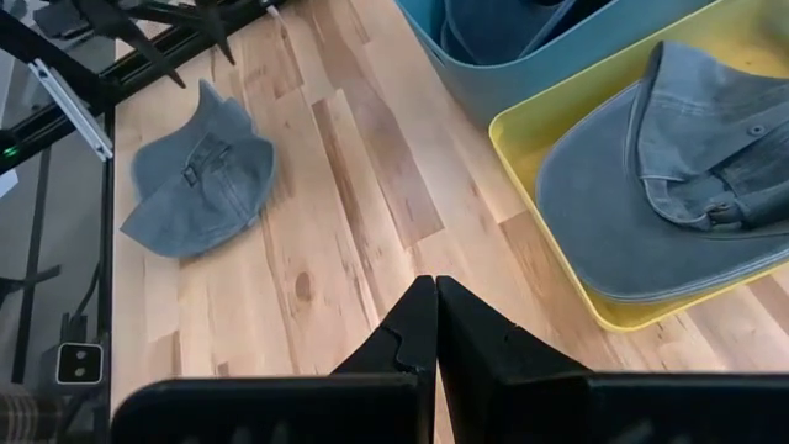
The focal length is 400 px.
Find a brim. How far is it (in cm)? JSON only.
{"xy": [647, 260], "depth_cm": 28.7}
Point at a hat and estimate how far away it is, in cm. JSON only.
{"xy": [663, 176], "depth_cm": 30.7}
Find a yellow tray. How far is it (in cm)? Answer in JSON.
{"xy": [737, 28], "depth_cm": 32.7}
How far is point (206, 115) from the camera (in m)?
0.503
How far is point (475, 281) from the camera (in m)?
0.349
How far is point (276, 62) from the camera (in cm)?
55.7
